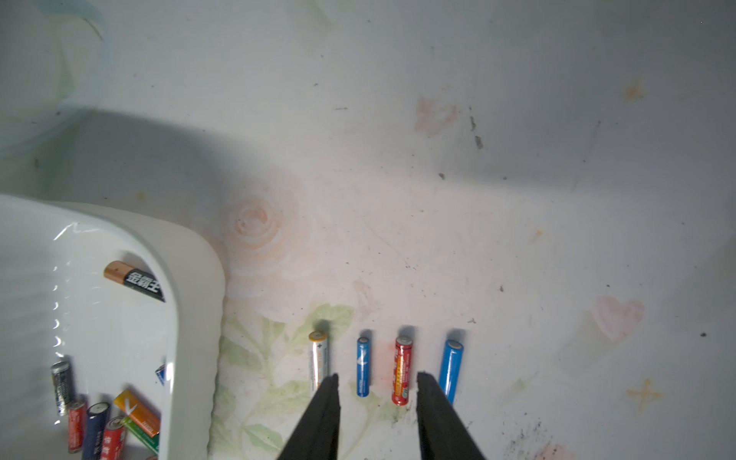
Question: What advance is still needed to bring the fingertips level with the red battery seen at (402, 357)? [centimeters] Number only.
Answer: 7.6

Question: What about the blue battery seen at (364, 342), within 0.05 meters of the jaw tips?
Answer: No.

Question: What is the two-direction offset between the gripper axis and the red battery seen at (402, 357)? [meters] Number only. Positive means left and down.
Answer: [-0.024, 0.077]

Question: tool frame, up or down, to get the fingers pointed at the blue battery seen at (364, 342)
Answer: down

